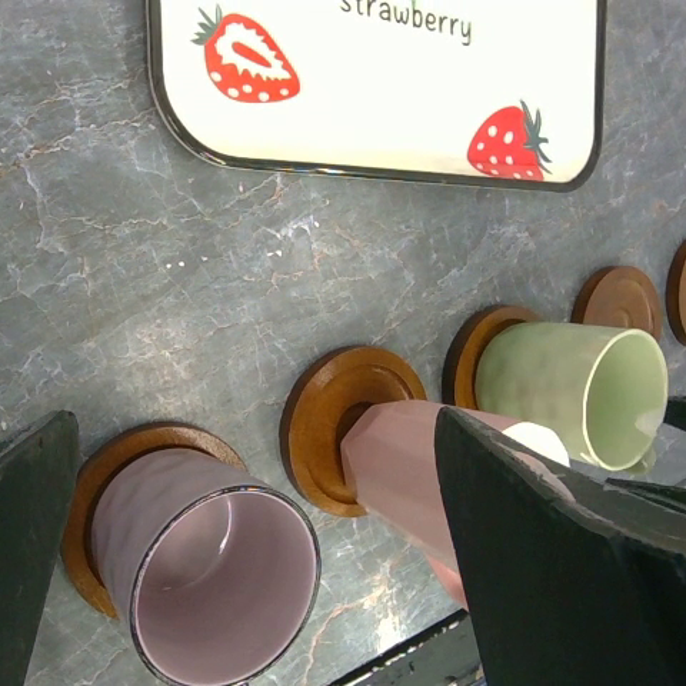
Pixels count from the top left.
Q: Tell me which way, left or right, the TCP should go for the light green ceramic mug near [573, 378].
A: Right, that's it.
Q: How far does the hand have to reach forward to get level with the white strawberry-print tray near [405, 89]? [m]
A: Estimated 0.293 m.
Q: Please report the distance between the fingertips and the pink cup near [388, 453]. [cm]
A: Approximately 19.6 cm.
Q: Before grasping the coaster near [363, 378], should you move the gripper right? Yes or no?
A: yes
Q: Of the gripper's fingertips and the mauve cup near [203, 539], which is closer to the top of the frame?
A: The gripper's fingertips are nearer the top of the frame than the mauve cup near [203, 539].
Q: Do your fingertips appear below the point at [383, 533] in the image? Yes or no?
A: No.
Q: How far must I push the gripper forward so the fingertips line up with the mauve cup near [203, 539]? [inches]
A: It's 2.1 in.
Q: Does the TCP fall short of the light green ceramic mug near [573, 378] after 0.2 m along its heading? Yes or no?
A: no
